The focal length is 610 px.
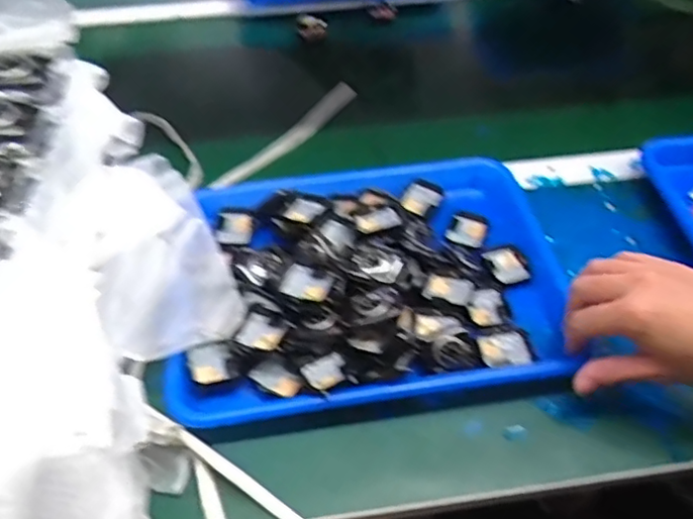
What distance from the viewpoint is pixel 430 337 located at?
49.0cm

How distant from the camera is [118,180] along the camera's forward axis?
43.6 cm

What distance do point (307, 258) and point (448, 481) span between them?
0.21 metres

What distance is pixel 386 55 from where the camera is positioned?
93.1 cm

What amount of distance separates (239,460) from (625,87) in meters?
0.95

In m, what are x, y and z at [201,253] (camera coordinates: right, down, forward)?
(-0.122, -0.005, 0.515)

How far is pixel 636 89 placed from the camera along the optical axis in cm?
107.1

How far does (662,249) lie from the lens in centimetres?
54.6

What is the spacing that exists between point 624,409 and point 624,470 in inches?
2.00

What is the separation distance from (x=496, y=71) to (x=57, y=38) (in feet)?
2.50

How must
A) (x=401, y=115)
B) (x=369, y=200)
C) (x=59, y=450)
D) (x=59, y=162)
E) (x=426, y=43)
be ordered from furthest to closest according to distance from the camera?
(x=401, y=115)
(x=426, y=43)
(x=369, y=200)
(x=59, y=162)
(x=59, y=450)

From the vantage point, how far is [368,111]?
1021 millimetres

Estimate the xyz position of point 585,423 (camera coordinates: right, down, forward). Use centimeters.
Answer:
(17.7, 12.2, 45.3)

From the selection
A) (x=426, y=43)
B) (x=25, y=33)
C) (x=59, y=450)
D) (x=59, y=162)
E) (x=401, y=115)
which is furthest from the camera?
(x=401, y=115)

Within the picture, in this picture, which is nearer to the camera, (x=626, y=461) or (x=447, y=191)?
(x=626, y=461)

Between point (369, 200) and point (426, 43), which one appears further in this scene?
point (426, 43)

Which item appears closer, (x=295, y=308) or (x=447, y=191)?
(x=295, y=308)

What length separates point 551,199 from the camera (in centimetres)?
60.4

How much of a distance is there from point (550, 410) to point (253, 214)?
12.16 inches

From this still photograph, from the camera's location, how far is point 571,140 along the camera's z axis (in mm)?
814

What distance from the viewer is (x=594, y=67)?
100.3 centimetres

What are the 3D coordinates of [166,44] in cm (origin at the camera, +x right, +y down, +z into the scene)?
(-27.7, -33.0, 93.8)

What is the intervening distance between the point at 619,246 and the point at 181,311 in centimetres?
39.7
